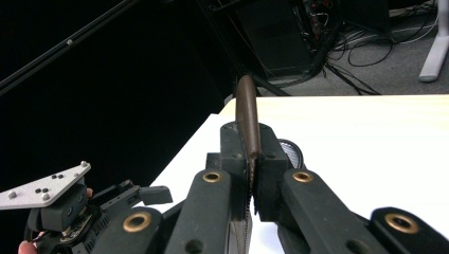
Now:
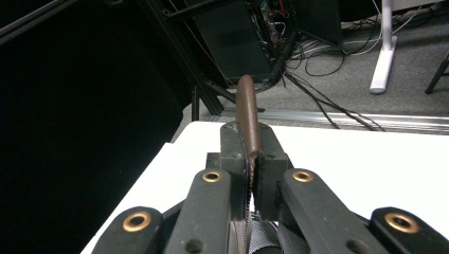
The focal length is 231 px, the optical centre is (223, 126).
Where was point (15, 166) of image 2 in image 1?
[89, 138]
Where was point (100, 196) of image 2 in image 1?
[150, 171]
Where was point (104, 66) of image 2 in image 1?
[157, 57]
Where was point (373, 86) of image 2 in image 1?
[423, 74]
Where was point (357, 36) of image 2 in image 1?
[409, 23]
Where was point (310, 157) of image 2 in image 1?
[336, 118]
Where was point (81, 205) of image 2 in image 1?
[135, 177]
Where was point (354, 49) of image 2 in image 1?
[404, 37]
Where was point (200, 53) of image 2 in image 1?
[242, 45]
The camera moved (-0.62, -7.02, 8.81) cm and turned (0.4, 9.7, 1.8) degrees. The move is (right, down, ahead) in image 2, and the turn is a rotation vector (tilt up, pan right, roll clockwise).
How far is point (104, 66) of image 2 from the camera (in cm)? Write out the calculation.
Same point in image 1: (157, 57)
Lens distortion: small
Without the rotation = (157, 57) rotated by (-0.4, -9.7, -1.8) degrees = (110, 57)
Shift in y = 57 - 66 = -9 px, too small to triangulate
Depth: about 115.9 cm
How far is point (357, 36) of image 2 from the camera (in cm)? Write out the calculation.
Same point in image 1: (409, 23)
Lens distortion: small
Without the rotation = (409, 23) rotated by (-0.4, -9.7, -1.8) degrees = (349, 31)
Shift in x = 349 - 357 = -8 px, too small to triangulate
Depth: about 159.0 cm
